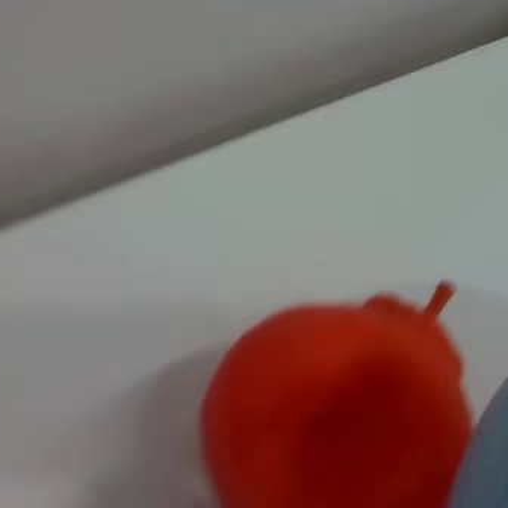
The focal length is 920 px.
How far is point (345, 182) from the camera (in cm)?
37.0
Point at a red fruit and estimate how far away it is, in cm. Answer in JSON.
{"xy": [336, 411], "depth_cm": 26.6}
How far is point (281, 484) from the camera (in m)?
0.257
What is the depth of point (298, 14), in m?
0.375
